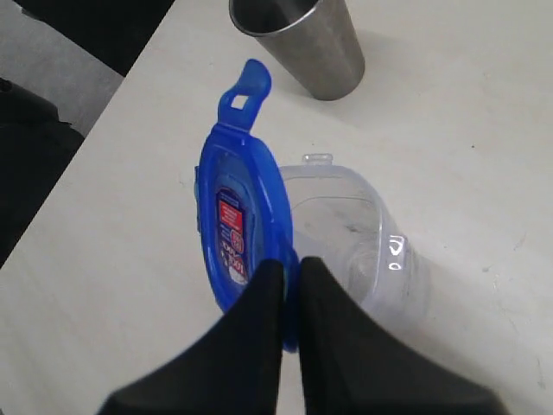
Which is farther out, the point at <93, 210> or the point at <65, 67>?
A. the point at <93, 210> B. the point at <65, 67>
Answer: B
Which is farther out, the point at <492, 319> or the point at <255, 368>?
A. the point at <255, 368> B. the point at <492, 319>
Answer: B
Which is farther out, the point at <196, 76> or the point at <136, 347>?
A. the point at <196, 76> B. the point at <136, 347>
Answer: A
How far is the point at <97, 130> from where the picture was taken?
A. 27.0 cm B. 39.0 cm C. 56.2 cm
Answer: C
